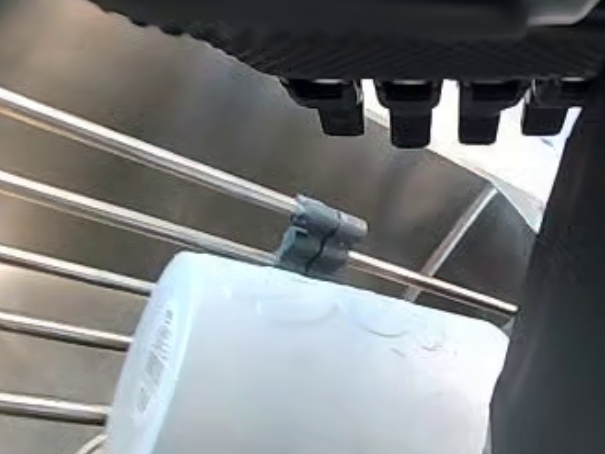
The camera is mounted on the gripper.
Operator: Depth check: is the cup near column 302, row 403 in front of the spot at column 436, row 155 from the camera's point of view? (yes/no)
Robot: Yes
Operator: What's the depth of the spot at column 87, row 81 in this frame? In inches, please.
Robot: About 13.3 in.
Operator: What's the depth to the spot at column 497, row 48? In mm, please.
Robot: That's 62 mm.
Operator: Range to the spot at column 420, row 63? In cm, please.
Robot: 7.3 cm.
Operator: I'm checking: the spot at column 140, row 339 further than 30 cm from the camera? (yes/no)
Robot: No
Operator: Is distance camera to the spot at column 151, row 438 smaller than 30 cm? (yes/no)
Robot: Yes
